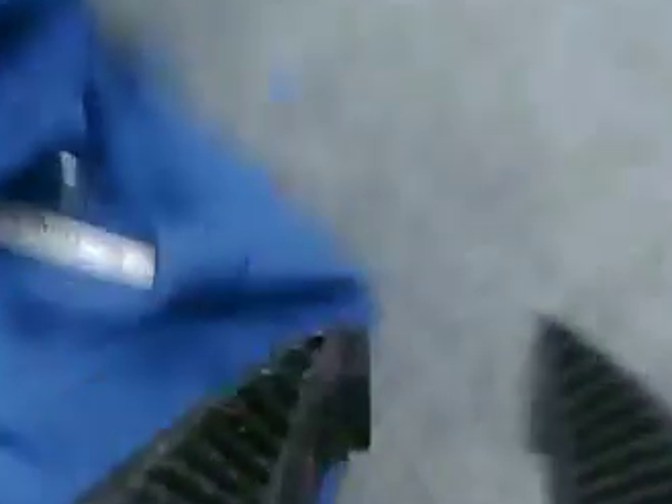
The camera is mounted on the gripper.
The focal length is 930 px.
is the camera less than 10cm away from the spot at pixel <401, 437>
nope
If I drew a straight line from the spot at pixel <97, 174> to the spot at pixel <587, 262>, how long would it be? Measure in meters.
0.164m or so.
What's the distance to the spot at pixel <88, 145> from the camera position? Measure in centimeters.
About 31.3cm.
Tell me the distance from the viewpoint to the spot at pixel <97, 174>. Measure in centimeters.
31.2cm from the camera.
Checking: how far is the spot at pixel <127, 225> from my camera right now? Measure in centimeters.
Around 30.9cm.
